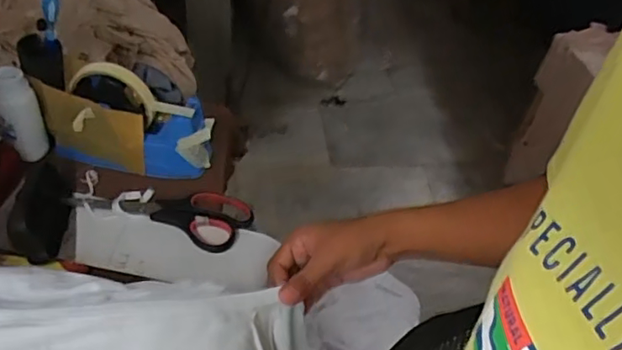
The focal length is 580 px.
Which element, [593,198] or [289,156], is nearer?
[593,198]

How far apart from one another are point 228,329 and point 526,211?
254 mm

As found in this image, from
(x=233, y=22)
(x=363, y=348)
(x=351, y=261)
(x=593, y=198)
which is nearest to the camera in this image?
(x=593, y=198)

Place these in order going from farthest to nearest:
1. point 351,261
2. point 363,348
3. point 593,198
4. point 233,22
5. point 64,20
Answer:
point 233,22
point 363,348
point 64,20
point 351,261
point 593,198

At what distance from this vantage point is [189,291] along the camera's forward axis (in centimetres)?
46.4

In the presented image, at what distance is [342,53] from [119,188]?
1555mm

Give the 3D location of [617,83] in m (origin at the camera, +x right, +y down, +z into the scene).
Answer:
(0.127, -0.038, 0.242)

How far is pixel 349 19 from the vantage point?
77.60 inches

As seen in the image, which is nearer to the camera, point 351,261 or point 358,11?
point 351,261

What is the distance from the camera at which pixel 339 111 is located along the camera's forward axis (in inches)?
76.50

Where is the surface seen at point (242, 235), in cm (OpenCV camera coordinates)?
(-6.8, 5.9, 57.5)

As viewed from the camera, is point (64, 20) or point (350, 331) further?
point (350, 331)

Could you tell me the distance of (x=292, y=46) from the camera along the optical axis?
1.921 m

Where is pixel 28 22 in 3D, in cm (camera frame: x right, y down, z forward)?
(-34.1, -18.4, 70.2)

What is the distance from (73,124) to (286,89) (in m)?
1.497

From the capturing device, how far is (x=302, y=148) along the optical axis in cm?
185.2

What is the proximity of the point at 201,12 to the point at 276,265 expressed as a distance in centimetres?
122.4

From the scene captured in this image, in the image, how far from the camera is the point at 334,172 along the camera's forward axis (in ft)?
5.890

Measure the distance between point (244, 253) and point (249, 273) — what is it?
2.4cm

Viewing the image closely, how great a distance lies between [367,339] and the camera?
2.833ft

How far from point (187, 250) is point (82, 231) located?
10.4 centimetres

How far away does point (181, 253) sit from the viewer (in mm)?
554

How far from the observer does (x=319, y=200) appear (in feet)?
5.751
